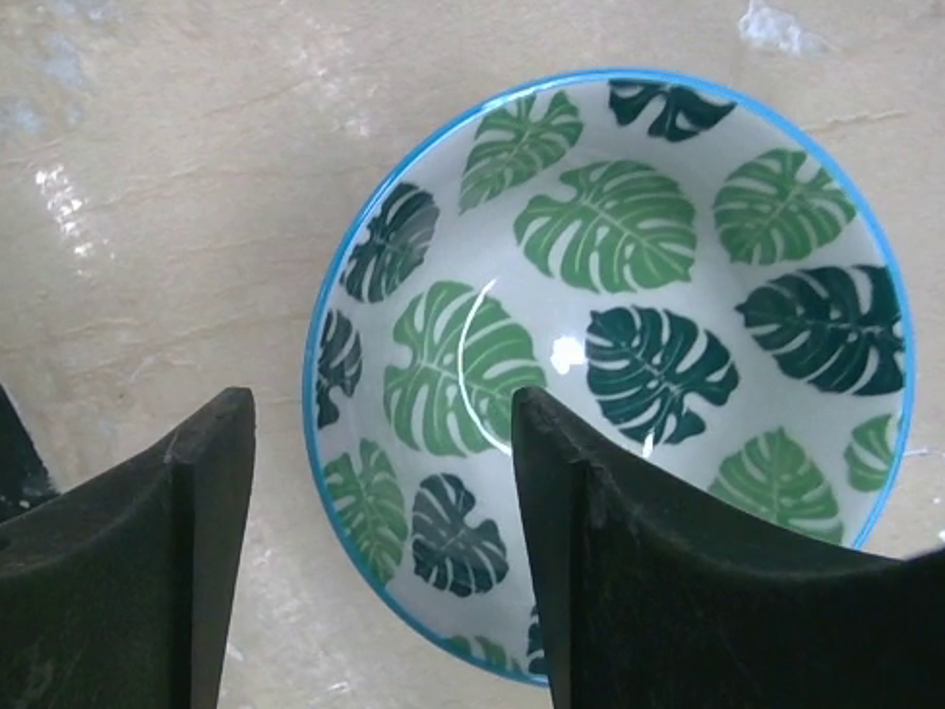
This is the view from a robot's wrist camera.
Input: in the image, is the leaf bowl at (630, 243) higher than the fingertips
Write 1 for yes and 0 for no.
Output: 1
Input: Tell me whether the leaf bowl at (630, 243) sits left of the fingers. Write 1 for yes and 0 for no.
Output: 0
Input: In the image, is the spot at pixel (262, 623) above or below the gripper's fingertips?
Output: below
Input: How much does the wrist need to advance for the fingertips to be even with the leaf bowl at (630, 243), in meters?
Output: 0.050 meters
